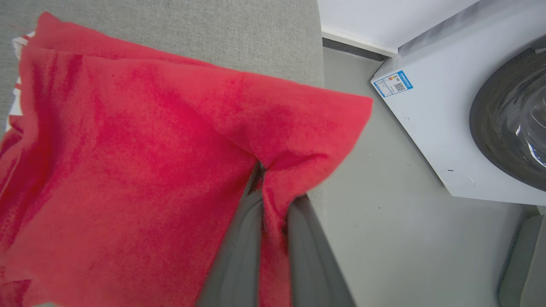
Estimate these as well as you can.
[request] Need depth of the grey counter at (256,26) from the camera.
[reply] ~0.224m
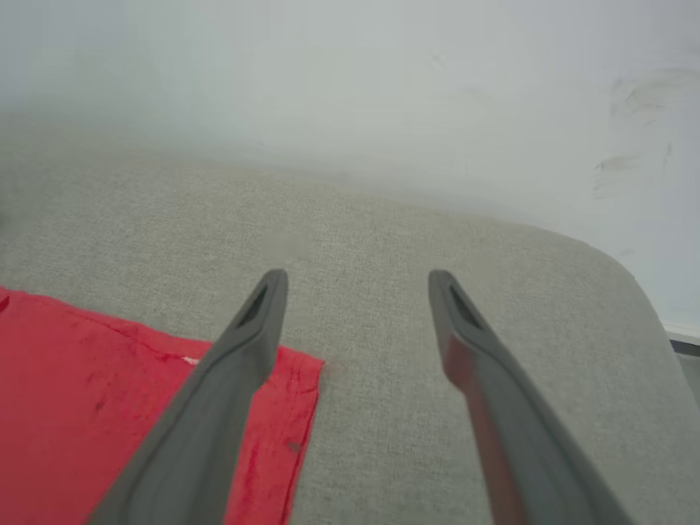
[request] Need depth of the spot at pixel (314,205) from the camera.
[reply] ~0.349m
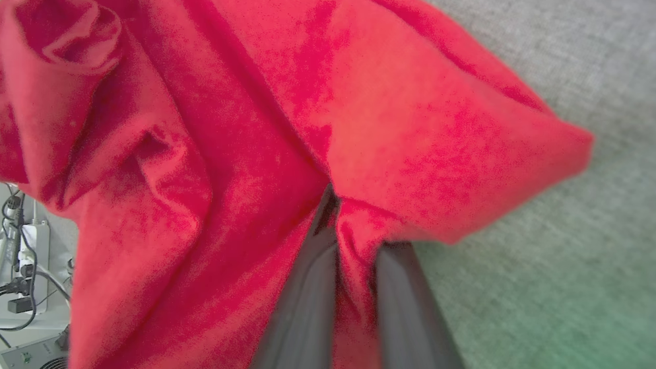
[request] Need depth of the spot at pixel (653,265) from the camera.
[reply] ~0.068m
